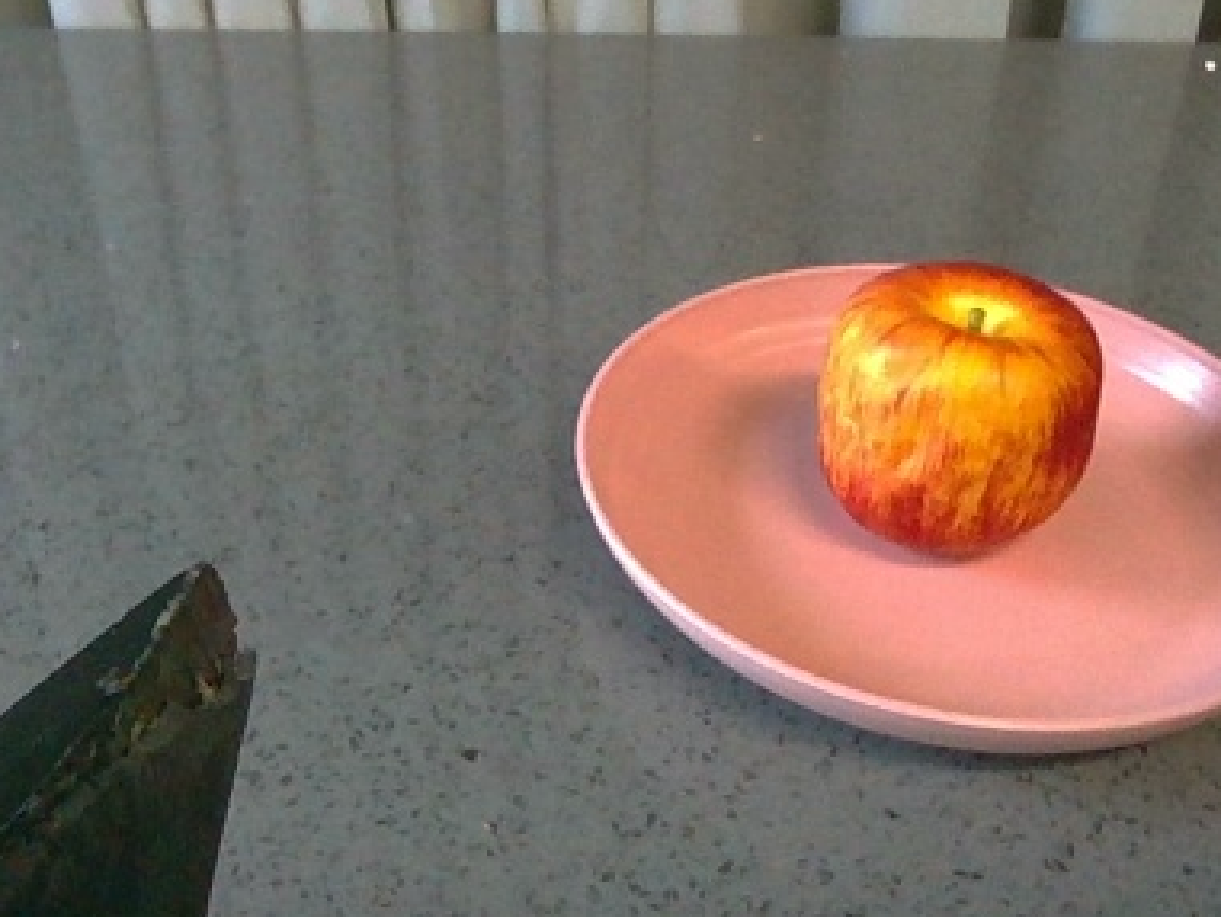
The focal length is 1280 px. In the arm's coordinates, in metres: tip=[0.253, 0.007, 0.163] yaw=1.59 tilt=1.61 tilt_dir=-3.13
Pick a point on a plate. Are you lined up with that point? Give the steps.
Plate: pixel (1142, 614)
Going straight down, the gripper lands: below the image
Offset right in the image ≈ 0.119 m
Offset up in the image ≈ 0.159 m
Image right, in the arm's axes = (cos(yaw), sin(yaw)) = (cos(1.59), sin(1.59)) = (-0.019, 1.000)
Image up, in the arm's axes = (-sin(yaw), cos(yaw)) = (-1.000, -0.019)
Move = offset right × image right + offset up × image up = 0.119 × (-0.019, 1.000) + 0.159 × (-1.000, -0.019) = (-0.161, 0.116) m
Target = tip + move = (0.253, 0.007) + (-0.161, 0.116) = (0.092, 0.123) m
Distance to move = √((-0.161)² + 0.116²) = 0.198 m
Lined up (within 0.02 m)? 0.198 ≥ 0.02, so no
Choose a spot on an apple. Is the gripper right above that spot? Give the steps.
Apple: pixel (966, 367)
Going straight down, the gripper lands: below the image
Offset right in the image ≈ 0.071 m
Offset up in the image ≈ 0.174 m
Image right, in the arm's axes = (cos(yaw), sin(yaw)) = (cos(1.59), sin(1.59)) = (-0.019, 1.000)
Image up, in the arm's axes = (-sin(yaw), cos(yaw)) = (-1.000, -0.019)
Move = offset right × image right + offset up × image up = 0.071 × (-0.019, 1.000) + 0.174 × (-1.000, -0.019) = (-0.175, 0.068) m
Target = tip + move = (0.253, 0.007) + (-0.175, 0.068) = (0.078, 0.075) m
Distance to move = √((-0.175)² + 0.068²) = 0.188 m
Lined up (within 0.02 m)? 0.188 ≥ 0.02, so no
